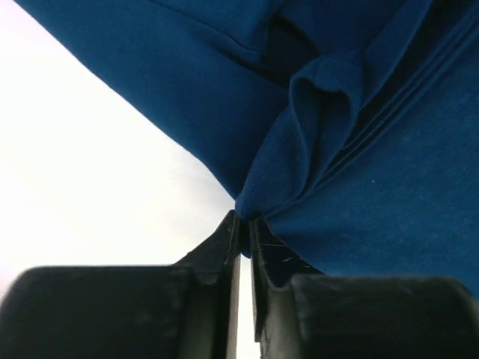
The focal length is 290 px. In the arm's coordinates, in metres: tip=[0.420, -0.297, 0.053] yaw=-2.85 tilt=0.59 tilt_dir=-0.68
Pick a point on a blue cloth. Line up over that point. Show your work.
Blue cloth: at (330, 111)
Going straight down, the gripper lands at: (262, 195)
Offset right in the image: about 0.036 m
Offset up in the image: about 0.054 m
Image right, in the arm's axes = (cos(yaw), sin(yaw)) = (cos(-2.85), sin(-2.85)) = (-0.958, -0.287)
Image up, in the arm's axes = (-sin(yaw), cos(yaw)) = (0.287, -0.958)
Move = offset right * image right + offset up * image up = 0.036 * (-0.958, -0.287) + 0.054 * (0.287, -0.958) = (-0.019, -0.062) m
Goal = tip + move = (0.420, -0.297) + (-0.019, -0.062) = (0.401, -0.359) m
Distance to move = sqrt((-0.019)^2 + (-0.062)^2) = 0.065 m
Lined up to begin with (within 0.02 m)? 0.065 >= 0.02, so no
